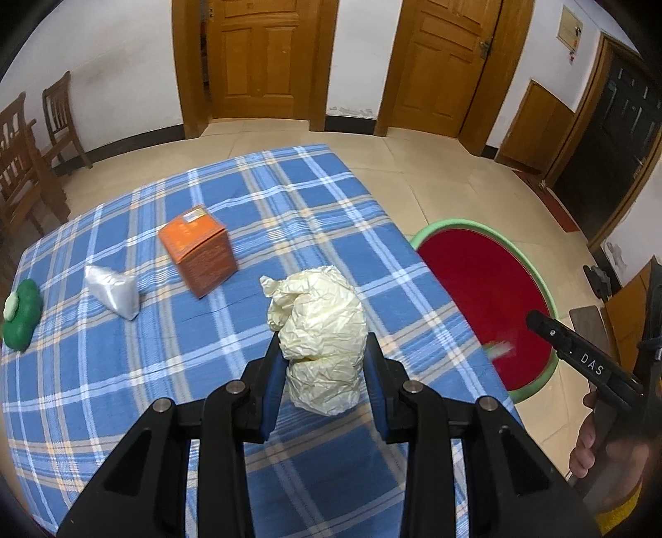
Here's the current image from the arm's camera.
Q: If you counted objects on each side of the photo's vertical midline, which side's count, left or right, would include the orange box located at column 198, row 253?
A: left
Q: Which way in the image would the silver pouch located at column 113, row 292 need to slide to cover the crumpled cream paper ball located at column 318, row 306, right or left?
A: right
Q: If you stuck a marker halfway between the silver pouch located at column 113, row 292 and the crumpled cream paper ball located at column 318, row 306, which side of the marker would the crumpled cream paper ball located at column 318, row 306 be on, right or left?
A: right
